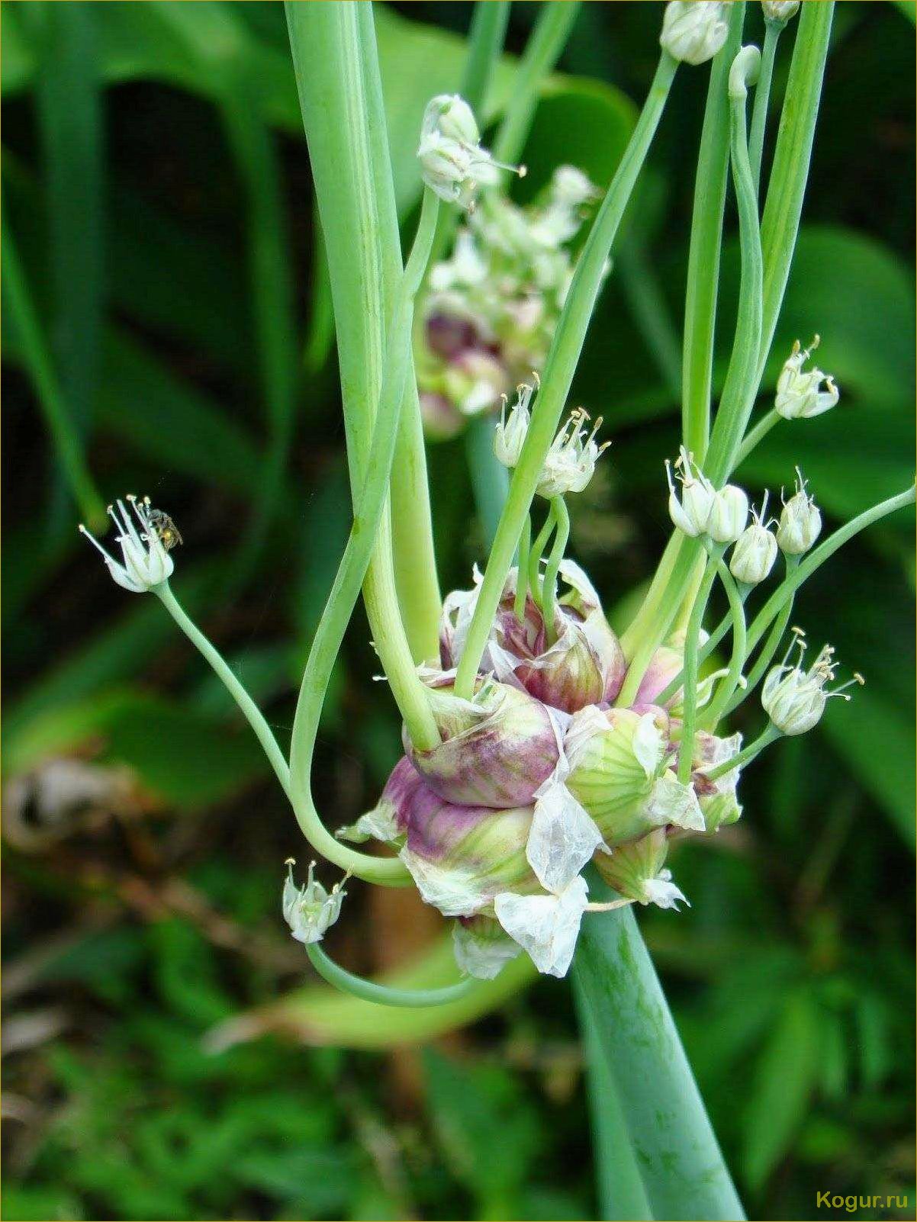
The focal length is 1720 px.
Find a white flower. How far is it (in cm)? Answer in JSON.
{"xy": [455, 152], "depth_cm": 16.6}
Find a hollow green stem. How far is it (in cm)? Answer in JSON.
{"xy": [563, 369], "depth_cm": 17.2}
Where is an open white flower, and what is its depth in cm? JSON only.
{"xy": [801, 688], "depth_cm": 18.9}
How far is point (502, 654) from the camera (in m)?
0.195
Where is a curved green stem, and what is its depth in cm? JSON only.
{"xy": [353, 582], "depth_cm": 17.0}
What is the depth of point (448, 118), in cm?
16.8
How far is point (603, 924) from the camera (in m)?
0.200
